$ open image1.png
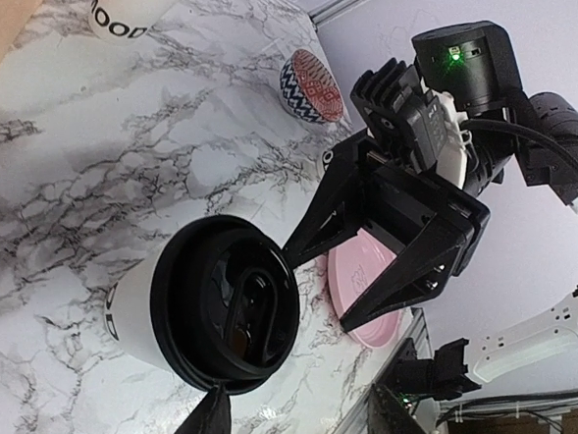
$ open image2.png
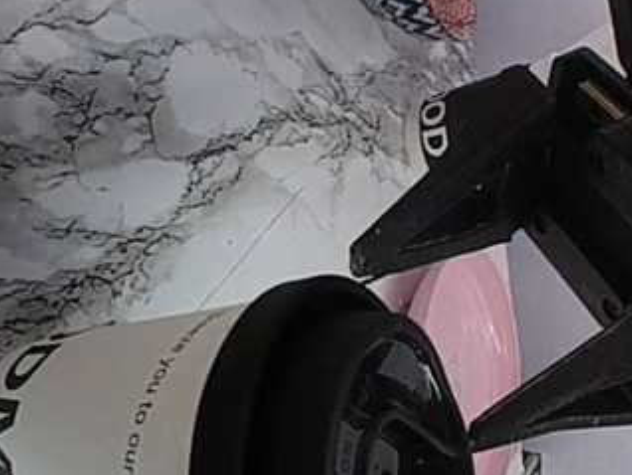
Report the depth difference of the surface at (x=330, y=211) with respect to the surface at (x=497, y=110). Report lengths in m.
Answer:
Roughly 0.167 metres.
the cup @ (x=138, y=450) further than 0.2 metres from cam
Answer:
No.
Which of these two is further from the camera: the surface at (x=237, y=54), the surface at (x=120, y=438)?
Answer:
The surface at (x=237, y=54).
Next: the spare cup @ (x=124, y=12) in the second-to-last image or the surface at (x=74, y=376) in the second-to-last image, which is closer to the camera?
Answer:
The surface at (x=74, y=376) in the second-to-last image.
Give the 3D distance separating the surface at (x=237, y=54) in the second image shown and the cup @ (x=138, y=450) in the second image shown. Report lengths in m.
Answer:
Roughly 0.225 metres.
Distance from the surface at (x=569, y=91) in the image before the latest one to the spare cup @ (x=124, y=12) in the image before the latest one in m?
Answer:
Roughly 0.713 metres.
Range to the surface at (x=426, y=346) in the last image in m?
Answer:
Roughly 0.148 metres.
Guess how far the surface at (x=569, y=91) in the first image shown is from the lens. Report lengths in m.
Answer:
Roughly 0.444 metres.
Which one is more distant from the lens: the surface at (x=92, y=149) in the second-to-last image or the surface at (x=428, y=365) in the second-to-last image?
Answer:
The surface at (x=428, y=365) in the second-to-last image.
